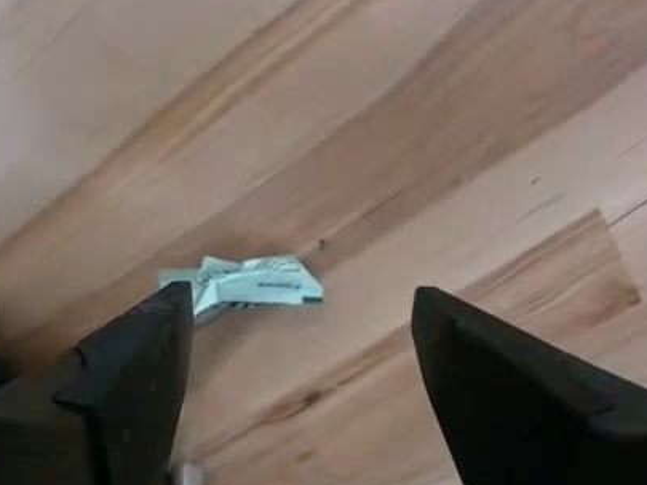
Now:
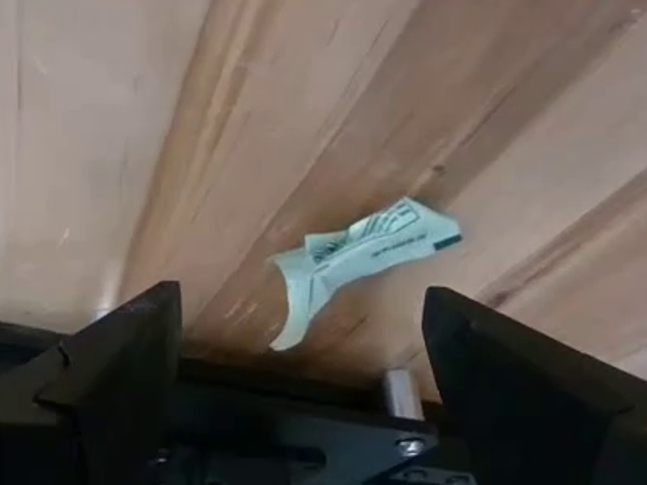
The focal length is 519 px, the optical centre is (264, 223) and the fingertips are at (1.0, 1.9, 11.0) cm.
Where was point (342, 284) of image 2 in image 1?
[228, 299]
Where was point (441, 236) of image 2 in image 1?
[310, 293]
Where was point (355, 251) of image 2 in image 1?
[248, 274]
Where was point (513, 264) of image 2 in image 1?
[337, 359]
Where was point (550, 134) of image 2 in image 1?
[399, 246]
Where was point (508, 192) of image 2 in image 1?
[362, 283]
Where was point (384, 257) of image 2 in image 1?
[265, 291]
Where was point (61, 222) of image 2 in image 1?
out of view
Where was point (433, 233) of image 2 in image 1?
[305, 288]
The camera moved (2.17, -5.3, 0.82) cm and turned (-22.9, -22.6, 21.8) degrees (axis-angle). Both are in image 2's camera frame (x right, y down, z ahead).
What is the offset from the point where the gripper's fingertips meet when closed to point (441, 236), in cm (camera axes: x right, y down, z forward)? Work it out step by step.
Same point in image 1: (310, 293)
Lens distortion: small
Corrected for the turn = (310, 293) rotated by (22.9, 22.6, -21.8) degrees = (524, 8)
Disparity in y = 8 - 236 = -228 px
Pixels from centre = 8 - 223 = -215 px
Depth = (focal length * move down - pixels from centre * move ahead) / disparity = (519 * (-5.3) - (-215) * 0.82) / (-228) = (-2750.7 - (-176.3)) / (-228) = -2574.4 / (-228) = 11.3 cm
Right of the camera = (x - centre x) * depth / focal length = (441 - 264) * 11.3 / 519 = 3.9 cm
Down from the camera = (y - centre y) * depth / focal length = (236 - 223) * 11.3 / 519 = 0.3 cm
From the fingertips = (right, down, depth) - fingertips = (3.9, 0.3, 11.3) - (1.0, 1.9, 11.0) = (2.9, -1.6, 0.3) cm
Is that point where the fingertips would close? maybe
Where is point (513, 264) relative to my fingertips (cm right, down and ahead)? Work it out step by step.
Same point in image 1: (337, 359)
Lens distortion: small
Corrected for the turn = (337, 359) rotated by (22.9, 22.6, -21.8) degrees = (579, 69)
Disparity in y = 69 - 264 = -195 px
Pixels from centre = 69 - 223 = -154 px
Depth = (focal length * move down - pixels from centre * move ahead) / disparity = (519 * (-5.3) - (-154) * 0.82) / (-195) = (-2750.7 - (-126.28)) / (-195) = -2624.42 / (-195) = 13.5 cm
Right of the camera = (x - centre x) * depth / focal length = (513 - 264) * 13.5 / 519 = 6.5 cm
Down from the camera = (y - centre y) * depth / focal length = (264 - 223) * 13.5 / 519 = 1.1 cm
From the fingertips = (right, down, depth) - fingertips = (6.5, 1.1, 13.5) - (1.0, 1.9, 11.0) = (5.5, -0.8, 2.5) cm
Is that point where the fingertips would close? no
